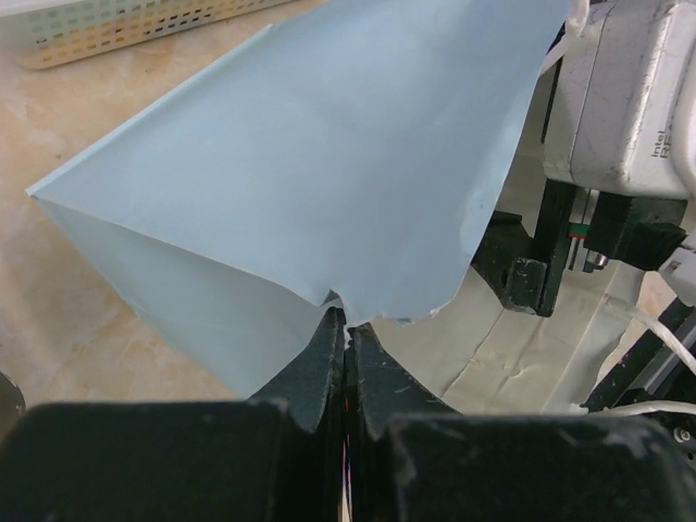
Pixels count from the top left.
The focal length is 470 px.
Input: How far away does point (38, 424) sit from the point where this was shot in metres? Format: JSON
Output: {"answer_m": 0.033}
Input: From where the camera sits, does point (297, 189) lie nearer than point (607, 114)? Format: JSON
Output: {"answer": false}
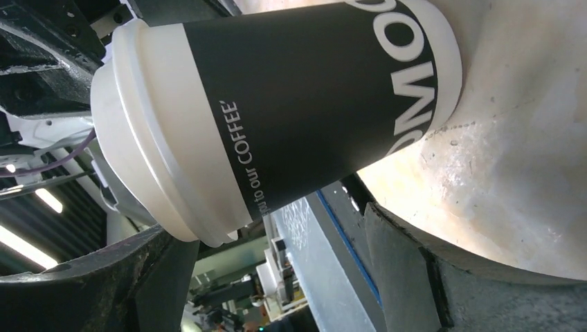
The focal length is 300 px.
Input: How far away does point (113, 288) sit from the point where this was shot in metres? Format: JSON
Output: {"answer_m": 0.070}
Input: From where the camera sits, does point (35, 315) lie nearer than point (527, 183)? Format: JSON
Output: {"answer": true}
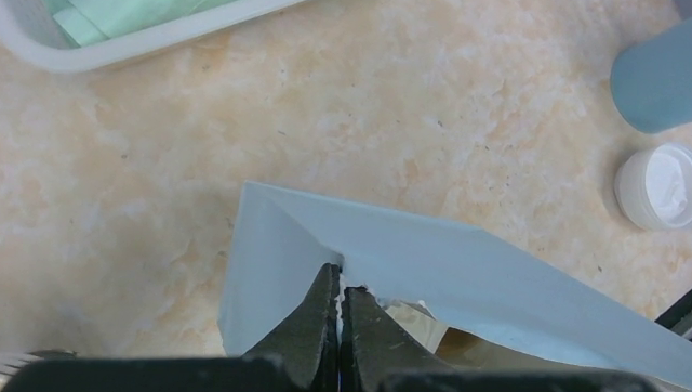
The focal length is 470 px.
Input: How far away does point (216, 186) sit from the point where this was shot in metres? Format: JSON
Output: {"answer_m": 0.390}
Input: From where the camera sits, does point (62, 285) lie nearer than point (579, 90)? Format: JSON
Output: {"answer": true}
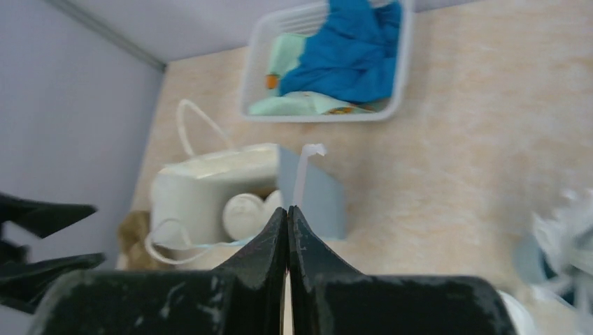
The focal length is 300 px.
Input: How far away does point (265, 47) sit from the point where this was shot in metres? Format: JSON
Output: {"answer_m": 0.708}
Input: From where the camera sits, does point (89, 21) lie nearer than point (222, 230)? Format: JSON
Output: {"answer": false}
